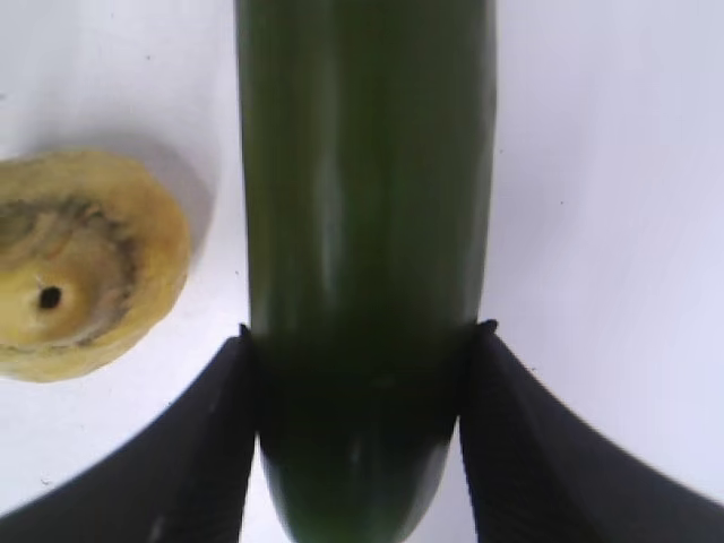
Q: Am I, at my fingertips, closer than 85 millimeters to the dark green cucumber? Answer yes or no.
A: Yes
